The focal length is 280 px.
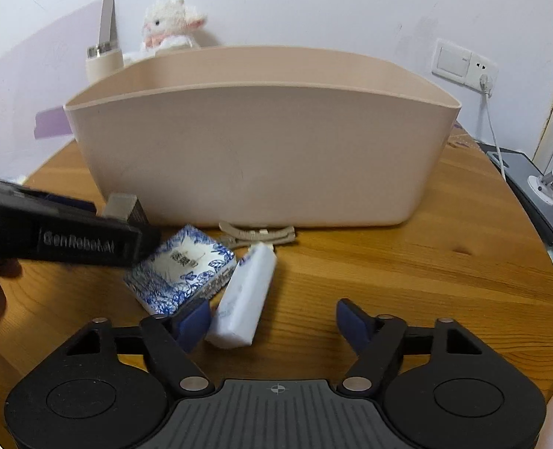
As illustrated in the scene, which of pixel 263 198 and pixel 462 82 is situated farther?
pixel 462 82

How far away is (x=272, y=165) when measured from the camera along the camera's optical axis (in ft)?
0.544

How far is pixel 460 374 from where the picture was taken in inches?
1.97

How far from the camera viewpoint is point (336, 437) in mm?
38

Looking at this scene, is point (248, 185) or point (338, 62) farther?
point (338, 62)

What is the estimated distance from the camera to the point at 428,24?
40.2 cm

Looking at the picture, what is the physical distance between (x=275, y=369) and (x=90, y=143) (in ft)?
0.604

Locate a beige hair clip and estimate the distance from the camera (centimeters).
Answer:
(259, 234), 20.2 centimeters

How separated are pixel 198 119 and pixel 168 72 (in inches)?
8.28

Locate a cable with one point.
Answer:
[488, 107]

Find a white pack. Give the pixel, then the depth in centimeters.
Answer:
(246,294), 12.8 centimeters

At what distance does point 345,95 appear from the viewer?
0.430 ft

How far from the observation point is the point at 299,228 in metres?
0.217

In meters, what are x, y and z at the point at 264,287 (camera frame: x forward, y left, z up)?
(0.137, 0.006, -0.032)

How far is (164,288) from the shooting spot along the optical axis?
0.149 metres

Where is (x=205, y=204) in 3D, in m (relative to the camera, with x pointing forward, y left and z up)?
(0.189, 0.049, 0.014)

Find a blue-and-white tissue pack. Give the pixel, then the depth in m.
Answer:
(180,269), 0.160 m

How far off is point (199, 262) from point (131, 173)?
0.256ft

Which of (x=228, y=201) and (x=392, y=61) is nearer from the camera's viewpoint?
(x=228, y=201)

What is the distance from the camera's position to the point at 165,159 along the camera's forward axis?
0.524 feet

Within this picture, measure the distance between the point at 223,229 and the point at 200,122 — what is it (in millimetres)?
81
